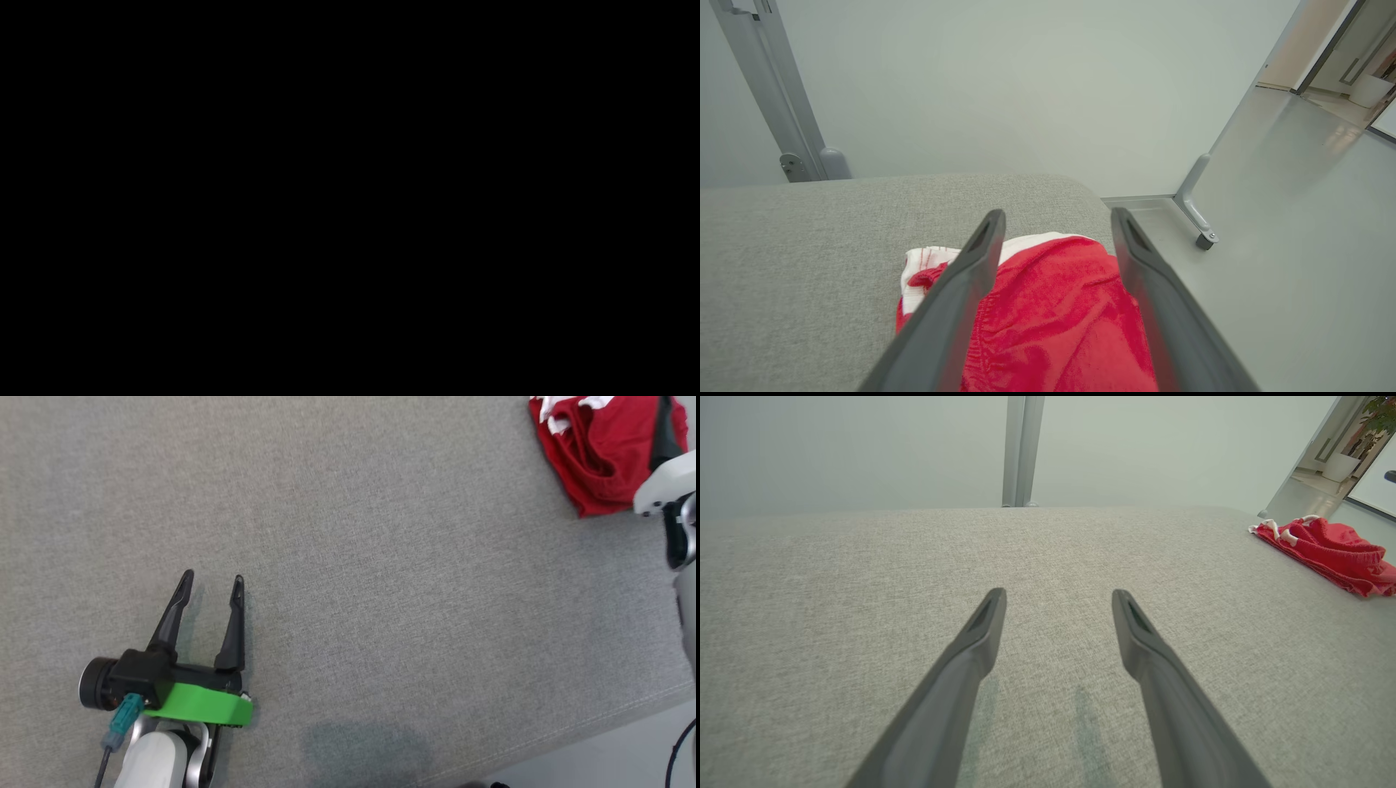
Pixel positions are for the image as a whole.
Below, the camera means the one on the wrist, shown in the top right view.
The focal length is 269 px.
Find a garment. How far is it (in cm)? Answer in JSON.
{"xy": [1053, 310], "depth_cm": 17.2}
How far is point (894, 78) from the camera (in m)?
0.47
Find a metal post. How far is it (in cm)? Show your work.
Position in the image: (782, 109)
Opposite edges: (755, 100), (802, 79)
Size in pixels = √((802 − 755)² + (100 − 79)²) = 51 px
True size ≈ 8.4 cm
Depth = focal length × true size ÷ size in pixels = 269 × 8.4 ÷ 51 = 44.3 cm
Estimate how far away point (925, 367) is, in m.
0.06
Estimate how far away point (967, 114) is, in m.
0.55
